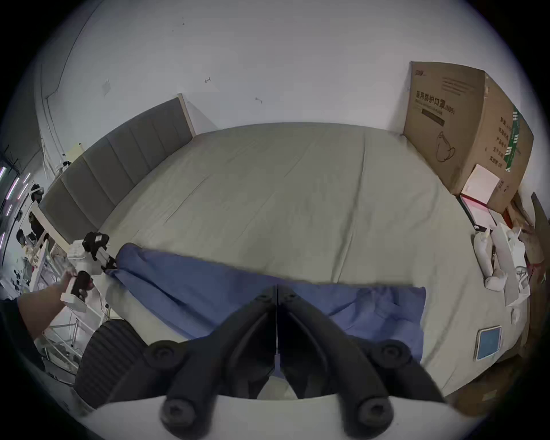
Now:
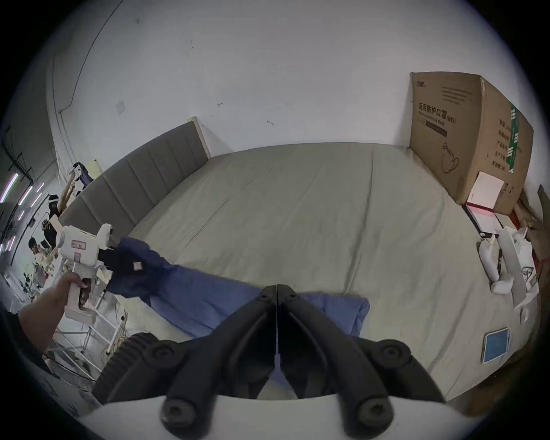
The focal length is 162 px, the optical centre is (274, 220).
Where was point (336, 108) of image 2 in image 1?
[329, 90]
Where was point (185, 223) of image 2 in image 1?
[164, 202]
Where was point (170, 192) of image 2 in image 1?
[151, 171]
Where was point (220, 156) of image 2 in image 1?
[204, 134]
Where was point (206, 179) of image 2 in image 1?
[188, 157]
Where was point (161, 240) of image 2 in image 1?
[139, 221]
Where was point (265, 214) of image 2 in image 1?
[248, 191]
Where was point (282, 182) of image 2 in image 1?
[268, 159]
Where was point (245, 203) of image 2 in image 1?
[227, 179]
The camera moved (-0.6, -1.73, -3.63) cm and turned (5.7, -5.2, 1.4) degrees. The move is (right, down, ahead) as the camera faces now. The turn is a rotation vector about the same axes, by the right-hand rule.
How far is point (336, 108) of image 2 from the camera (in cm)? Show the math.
Match in image 1: (329, 90)
Lens distortion: too large to triangulate
Depth by eye ≈ 77.8 cm
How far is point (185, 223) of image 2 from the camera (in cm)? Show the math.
Match in image 1: (164, 202)
Lens distortion: too large to triangulate
Depth by eye ≈ 57.1 cm
